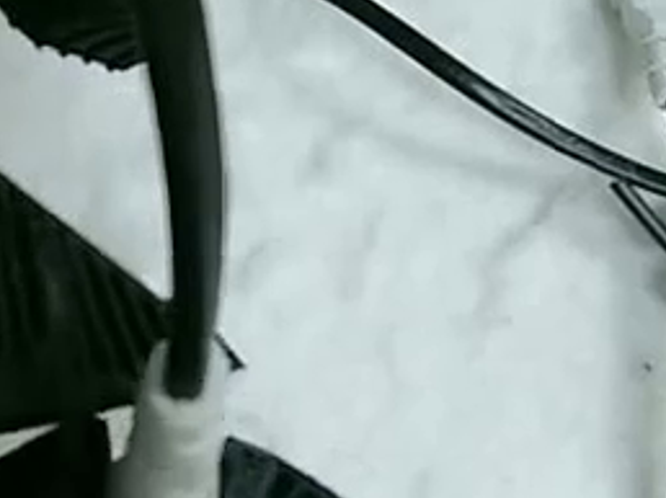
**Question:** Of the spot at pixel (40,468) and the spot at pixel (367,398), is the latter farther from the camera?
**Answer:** Yes.

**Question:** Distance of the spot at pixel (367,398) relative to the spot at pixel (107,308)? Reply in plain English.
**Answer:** The estimated distance from the spot at pixel (367,398) to the spot at pixel (107,308) is 11.1 centimetres.

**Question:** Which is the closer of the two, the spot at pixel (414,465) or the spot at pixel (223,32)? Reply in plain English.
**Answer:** Of the spot at pixel (414,465) and the spot at pixel (223,32), the camera is closer to the spot at pixel (414,465).

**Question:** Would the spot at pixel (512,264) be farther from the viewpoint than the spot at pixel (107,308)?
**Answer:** Yes.

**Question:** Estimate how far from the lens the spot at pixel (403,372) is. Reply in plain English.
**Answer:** Relative to the camera, the spot at pixel (403,372) sits at a depth of 23.2 centimetres.

